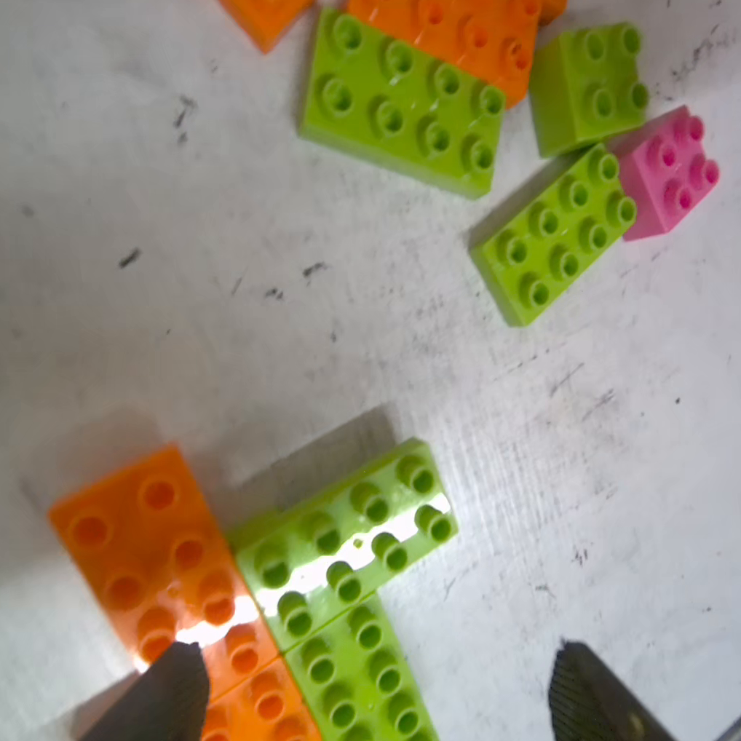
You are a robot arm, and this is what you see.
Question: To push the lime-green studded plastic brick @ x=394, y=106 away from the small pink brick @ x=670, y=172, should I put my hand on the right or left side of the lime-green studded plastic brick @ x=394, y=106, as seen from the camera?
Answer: right

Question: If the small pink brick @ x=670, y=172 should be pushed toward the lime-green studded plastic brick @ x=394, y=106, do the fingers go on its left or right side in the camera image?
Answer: right

